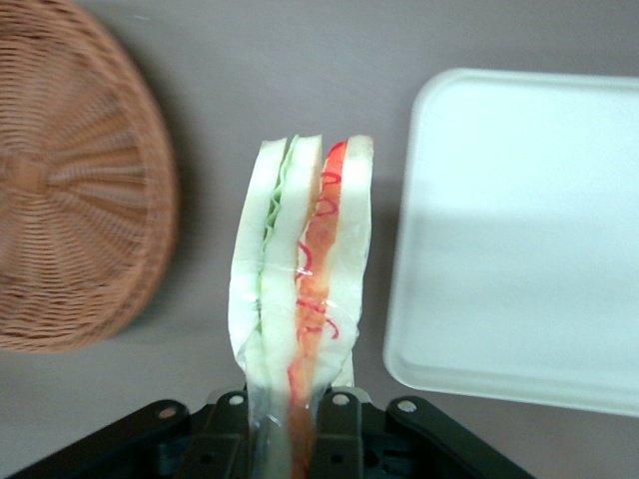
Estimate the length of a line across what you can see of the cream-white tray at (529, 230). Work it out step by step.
True span ≈ 27.5 cm
Edge pixels: (510, 401), (527, 73)
Span in the image = √((527 - 510)² + (401 - 73)²) = 328 px
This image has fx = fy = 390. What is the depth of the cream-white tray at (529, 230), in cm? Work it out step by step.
Depth = focal length × true span / span in the image = 390 × 27.5 / 328 = 32.7 cm
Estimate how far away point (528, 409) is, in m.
0.352
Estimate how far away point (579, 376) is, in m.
0.336
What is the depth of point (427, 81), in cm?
29.1
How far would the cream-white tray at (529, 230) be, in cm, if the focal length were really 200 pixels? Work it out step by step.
Depth = focal length × true span / span in the image = 200 × 27.5 / 328 = 16.8 cm
